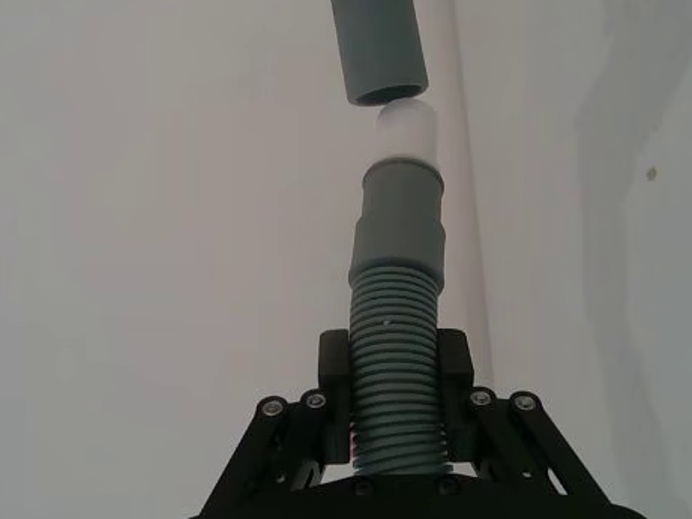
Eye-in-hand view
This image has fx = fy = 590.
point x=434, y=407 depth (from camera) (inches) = 6
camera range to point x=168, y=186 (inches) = 19
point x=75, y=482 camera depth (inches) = 17
